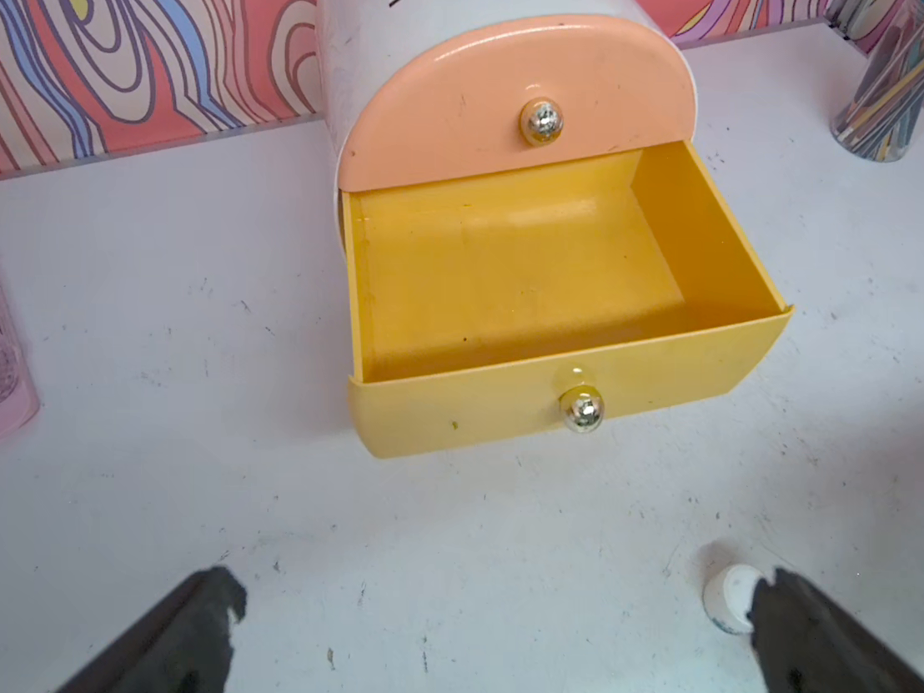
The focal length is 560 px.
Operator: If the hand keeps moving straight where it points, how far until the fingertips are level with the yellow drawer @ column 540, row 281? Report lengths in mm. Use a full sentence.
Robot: Along where the gripper points, the separation between its tips and the yellow drawer @ column 540, row 281 is 281 mm.
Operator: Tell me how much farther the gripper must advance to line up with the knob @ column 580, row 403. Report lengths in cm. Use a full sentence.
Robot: In the pointing direction, the distance still to close between the jaws and the knob @ column 580, row 403 is 16 cm.
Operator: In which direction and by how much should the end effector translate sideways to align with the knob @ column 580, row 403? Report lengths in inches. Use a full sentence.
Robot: Taken left-right from the claw, the knob @ column 580, row 403 is located 2 in right.
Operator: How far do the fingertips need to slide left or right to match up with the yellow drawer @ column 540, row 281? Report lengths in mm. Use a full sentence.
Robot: To line the gripper up with the yellow drawer @ column 540, row 281, it needs to move 34 mm right.
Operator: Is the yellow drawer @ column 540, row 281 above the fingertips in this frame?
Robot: Yes.
